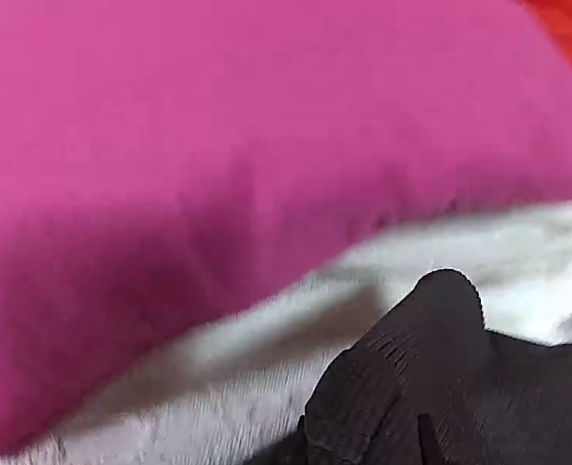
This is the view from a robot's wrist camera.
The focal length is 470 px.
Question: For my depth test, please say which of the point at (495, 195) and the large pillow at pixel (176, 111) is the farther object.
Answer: the point at (495, 195)

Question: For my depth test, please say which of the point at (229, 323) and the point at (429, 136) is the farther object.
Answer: the point at (229, 323)

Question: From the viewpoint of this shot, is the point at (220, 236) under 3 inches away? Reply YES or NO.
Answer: NO

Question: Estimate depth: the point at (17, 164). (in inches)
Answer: about 6 inches

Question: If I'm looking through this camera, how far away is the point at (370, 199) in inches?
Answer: about 7 inches

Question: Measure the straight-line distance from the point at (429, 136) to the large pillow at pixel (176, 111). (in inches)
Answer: about 4 inches

